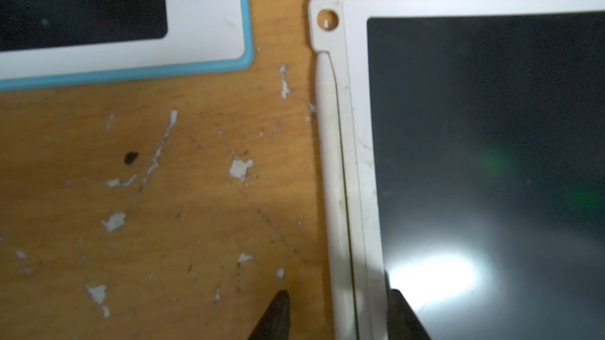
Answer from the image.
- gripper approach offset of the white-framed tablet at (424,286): 0.005 metres
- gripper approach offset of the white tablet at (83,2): 0.044 metres
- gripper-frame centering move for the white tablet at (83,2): left 0.089 metres, up 0.093 metres
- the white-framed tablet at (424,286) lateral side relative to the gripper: right
